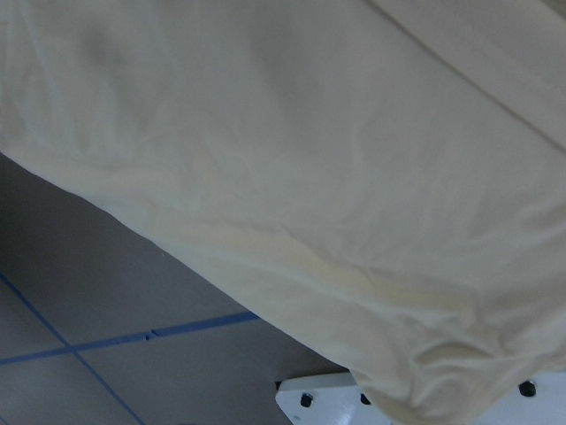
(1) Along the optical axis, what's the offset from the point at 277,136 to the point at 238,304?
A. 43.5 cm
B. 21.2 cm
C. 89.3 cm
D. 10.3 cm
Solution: D
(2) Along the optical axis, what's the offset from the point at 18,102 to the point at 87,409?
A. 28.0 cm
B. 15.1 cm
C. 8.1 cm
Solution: A
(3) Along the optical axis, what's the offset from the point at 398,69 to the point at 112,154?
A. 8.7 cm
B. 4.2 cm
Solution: A
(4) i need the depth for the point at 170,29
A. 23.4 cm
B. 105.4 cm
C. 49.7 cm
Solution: A
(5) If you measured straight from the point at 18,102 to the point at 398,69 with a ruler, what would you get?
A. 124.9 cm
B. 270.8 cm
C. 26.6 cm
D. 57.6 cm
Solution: C
